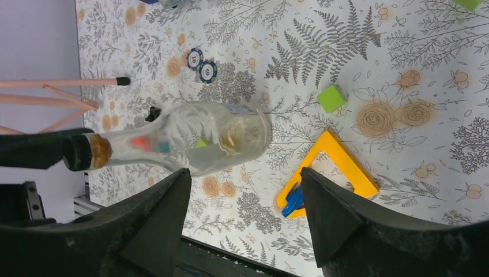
distance from fingertips to the bottle seen at (204, 137):
0.13 m
